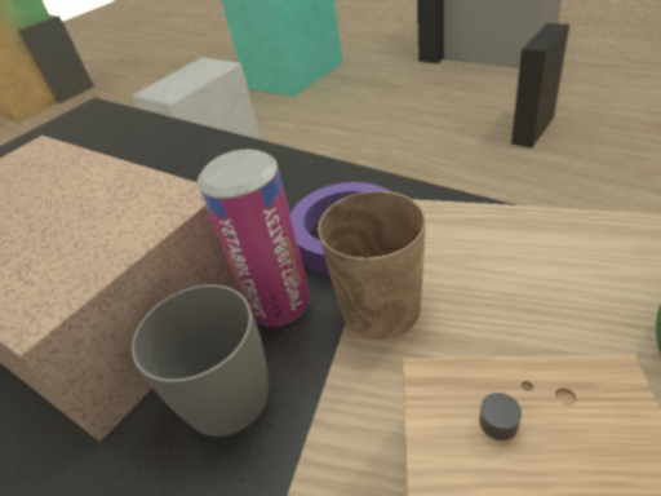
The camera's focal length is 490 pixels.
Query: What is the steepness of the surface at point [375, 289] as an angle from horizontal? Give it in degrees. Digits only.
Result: 87
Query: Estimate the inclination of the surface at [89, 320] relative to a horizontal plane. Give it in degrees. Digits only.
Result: 90
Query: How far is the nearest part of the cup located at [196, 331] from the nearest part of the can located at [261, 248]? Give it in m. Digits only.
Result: 0.025
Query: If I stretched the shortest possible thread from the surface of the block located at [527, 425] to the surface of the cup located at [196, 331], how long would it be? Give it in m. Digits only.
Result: 0.090
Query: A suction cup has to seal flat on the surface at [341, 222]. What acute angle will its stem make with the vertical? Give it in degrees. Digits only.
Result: 87
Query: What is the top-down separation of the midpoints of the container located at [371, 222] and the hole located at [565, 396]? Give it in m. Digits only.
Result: 0.152
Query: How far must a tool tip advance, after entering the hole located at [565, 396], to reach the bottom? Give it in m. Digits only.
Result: 0.003
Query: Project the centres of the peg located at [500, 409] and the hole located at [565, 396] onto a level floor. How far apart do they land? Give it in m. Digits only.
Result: 0.037
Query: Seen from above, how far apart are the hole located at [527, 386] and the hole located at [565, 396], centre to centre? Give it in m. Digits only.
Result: 0.018
